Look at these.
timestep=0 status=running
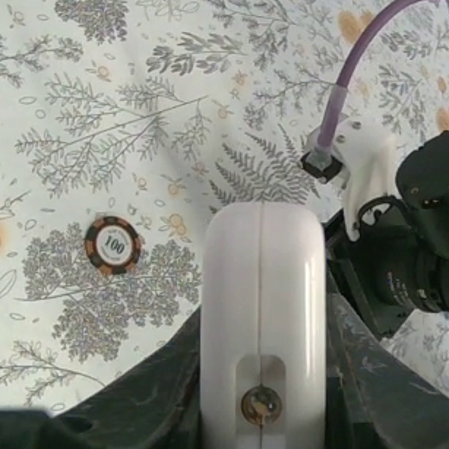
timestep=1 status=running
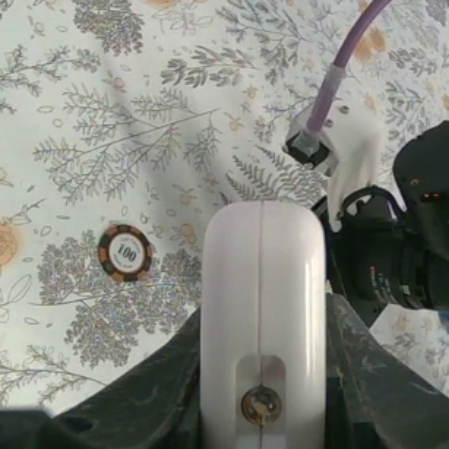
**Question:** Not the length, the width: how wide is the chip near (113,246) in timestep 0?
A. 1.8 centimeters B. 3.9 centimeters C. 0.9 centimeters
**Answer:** B.

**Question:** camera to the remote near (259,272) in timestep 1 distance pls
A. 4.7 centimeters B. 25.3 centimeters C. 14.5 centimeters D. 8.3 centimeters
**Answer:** D.

